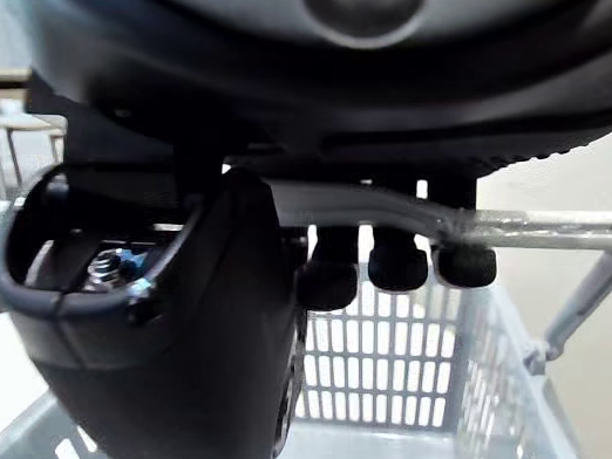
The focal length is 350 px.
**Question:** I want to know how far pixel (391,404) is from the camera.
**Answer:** 314 millimetres.

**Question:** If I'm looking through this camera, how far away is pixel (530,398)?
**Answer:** 176 millimetres.

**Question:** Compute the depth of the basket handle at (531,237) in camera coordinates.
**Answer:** 98 millimetres.

